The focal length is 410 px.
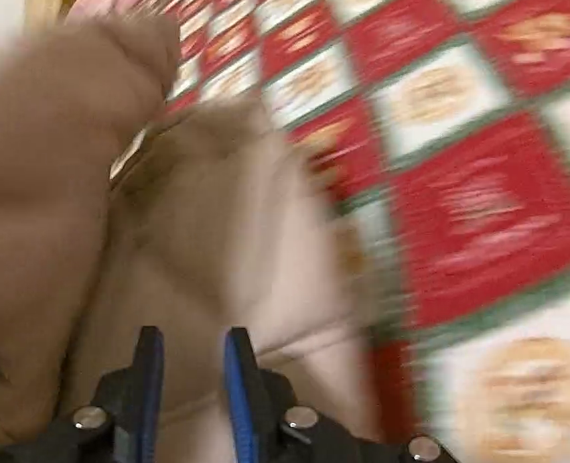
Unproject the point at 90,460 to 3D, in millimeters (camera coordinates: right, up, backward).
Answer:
(-31, -40, -57)

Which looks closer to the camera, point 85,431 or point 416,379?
point 85,431

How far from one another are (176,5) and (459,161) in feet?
2.531

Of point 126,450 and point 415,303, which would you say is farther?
point 415,303

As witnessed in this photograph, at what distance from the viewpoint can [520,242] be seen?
6.21 inches

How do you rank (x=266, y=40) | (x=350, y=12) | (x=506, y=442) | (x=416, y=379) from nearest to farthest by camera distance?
(x=506, y=442) < (x=416, y=379) < (x=350, y=12) < (x=266, y=40)

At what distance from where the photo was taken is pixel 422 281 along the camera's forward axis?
0.583 ft

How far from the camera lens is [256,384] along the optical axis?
82 mm

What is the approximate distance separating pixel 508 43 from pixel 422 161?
10.3 centimetres

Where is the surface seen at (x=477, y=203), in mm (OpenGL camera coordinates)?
(93, 13, -179)

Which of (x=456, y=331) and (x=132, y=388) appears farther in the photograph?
(x=456, y=331)

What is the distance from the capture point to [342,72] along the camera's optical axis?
0.295m

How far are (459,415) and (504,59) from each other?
0.632 ft

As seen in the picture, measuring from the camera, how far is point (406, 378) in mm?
159

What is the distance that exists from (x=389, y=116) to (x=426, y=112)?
0.085ft

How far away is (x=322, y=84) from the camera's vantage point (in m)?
0.301

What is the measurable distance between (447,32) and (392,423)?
242mm

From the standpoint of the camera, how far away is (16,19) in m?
1.477

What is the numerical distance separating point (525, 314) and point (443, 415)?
5.0 cm

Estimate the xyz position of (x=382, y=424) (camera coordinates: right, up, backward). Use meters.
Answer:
(0.044, -0.077, -0.152)

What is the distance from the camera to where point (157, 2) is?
917 mm

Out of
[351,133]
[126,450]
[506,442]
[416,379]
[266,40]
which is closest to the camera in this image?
[126,450]

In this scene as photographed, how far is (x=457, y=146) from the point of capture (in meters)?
0.202
